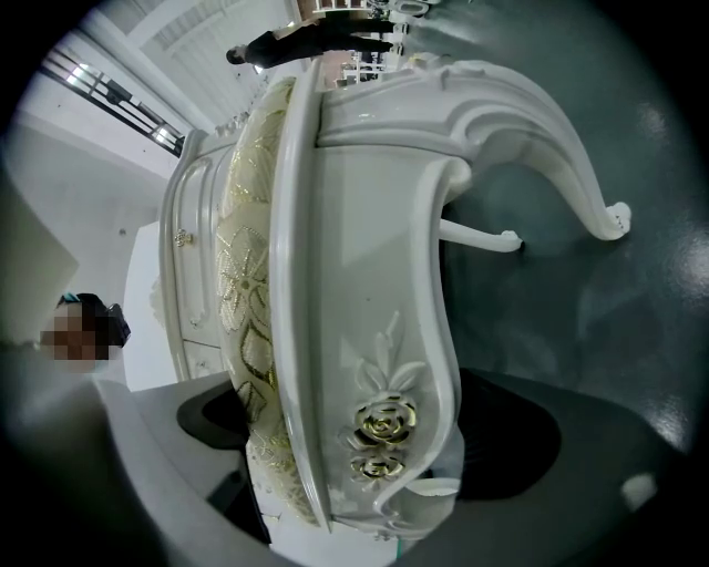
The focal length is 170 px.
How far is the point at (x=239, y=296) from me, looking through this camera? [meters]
roughly 0.067 m

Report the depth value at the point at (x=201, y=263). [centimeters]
roughly 24.5 cm

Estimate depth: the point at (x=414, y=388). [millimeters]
roughly 75 mm

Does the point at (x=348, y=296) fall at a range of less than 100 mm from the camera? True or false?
true

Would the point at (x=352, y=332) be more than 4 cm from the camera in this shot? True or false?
true

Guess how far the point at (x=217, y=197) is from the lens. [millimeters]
roughly 224 mm

